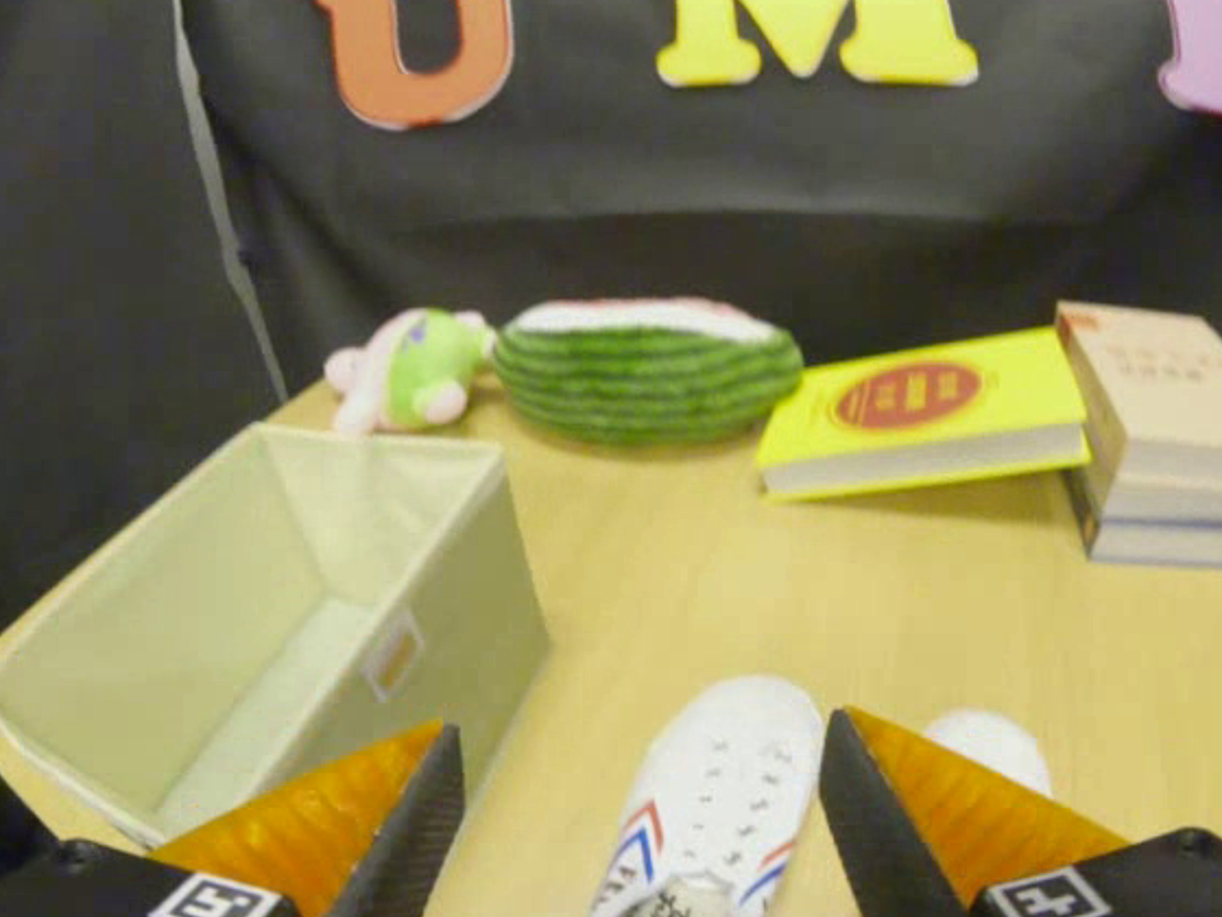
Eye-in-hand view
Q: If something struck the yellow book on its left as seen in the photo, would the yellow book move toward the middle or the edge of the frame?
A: the edge
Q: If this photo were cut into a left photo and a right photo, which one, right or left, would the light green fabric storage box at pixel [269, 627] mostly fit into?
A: left
